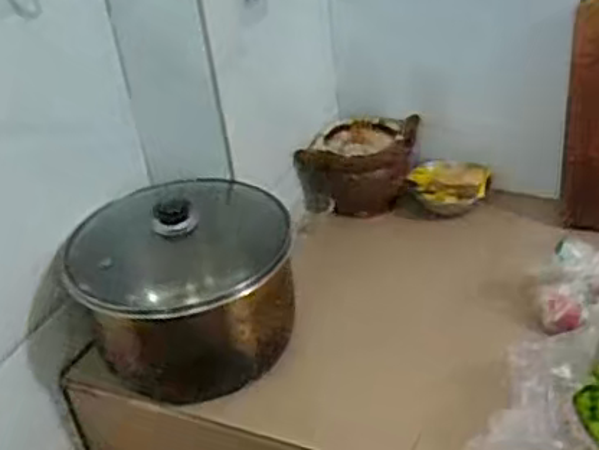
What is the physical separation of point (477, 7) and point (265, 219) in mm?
418

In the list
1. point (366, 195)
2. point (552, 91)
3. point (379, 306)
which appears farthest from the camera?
point (552, 91)

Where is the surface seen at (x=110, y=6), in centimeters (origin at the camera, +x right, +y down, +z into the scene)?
(-19.1, -22.1, 82.2)

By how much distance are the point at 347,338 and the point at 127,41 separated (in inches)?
15.62

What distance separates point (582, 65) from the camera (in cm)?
90.7

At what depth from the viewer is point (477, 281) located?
0.958 metres

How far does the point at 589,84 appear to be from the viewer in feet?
3.035

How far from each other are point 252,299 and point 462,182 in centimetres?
36.6

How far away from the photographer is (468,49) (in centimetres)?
113.2

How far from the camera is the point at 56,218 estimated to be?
847 mm

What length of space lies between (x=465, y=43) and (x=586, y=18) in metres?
0.277

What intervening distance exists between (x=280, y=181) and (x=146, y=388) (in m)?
0.454

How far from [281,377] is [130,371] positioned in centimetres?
15.5

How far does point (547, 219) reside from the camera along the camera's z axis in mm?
1049

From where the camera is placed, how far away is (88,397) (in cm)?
85.6

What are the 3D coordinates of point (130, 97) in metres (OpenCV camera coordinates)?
(-0.179, -0.135, 0.860)

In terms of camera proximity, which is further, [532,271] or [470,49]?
[470,49]

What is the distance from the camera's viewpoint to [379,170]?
102.6cm

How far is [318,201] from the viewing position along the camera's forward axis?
103.8cm

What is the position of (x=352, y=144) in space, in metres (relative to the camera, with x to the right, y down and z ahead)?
(0.070, -0.107, 1.079)

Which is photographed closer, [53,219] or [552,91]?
[53,219]

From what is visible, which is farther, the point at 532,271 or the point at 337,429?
the point at 532,271

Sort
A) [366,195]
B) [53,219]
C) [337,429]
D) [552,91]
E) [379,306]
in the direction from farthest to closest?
[552,91], [366,195], [379,306], [53,219], [337,429]
